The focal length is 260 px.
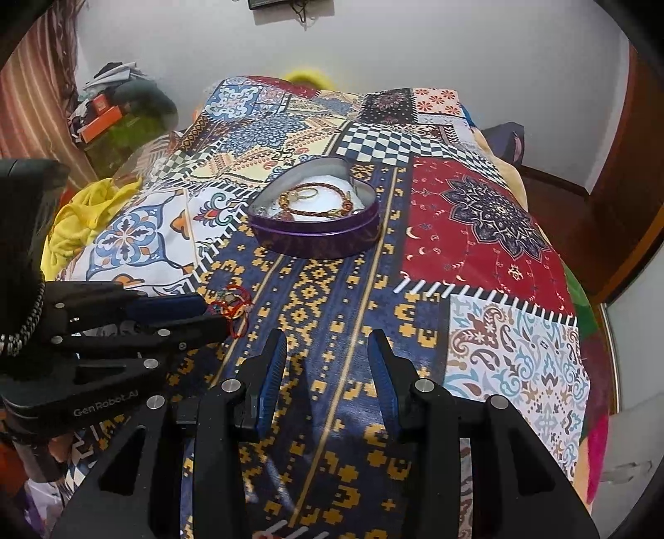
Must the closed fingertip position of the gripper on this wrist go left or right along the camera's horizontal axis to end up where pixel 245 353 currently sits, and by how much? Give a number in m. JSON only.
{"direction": "left", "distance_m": 0.049}

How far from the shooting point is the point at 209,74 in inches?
42.11

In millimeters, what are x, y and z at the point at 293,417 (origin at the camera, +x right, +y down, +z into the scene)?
(-16, 75, 120)

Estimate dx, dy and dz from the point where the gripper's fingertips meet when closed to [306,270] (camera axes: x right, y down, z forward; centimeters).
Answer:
(-1.3, -4.0, 5.4)

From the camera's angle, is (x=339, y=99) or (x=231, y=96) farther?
(x=339, y=99)

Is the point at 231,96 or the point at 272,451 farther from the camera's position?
the point at 231,96

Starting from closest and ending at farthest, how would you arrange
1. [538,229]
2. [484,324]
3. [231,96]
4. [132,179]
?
[484,324] < [538,229] < [231,96] < [132,179]

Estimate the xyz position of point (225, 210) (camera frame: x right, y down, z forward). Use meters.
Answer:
(-0.101, -0.067, 0.246)

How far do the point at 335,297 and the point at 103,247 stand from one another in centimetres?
23.2

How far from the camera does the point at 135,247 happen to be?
0.200m

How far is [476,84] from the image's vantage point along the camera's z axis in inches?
35.22

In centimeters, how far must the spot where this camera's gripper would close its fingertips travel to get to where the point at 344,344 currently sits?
1.6

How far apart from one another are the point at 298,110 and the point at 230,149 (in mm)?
290

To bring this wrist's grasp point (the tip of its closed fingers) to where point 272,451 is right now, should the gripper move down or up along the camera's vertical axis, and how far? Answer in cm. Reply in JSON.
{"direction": "down", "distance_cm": 5.4}

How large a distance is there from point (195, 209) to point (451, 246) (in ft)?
0.798

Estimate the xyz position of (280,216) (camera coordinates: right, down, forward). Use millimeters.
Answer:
(-31, -42, 183)

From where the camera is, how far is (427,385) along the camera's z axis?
0.076 m

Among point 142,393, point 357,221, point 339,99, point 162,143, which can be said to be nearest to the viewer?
point 142,393

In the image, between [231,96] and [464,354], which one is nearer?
[464,354]

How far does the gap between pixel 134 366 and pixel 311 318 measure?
0.104 metres

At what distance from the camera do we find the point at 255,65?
3.397 feet

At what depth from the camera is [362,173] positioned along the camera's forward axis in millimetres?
250

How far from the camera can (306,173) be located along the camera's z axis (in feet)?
0.753

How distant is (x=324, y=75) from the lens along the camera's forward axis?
1062 mm

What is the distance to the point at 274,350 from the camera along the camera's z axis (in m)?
0.103

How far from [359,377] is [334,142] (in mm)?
267

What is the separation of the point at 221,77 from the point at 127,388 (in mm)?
1667
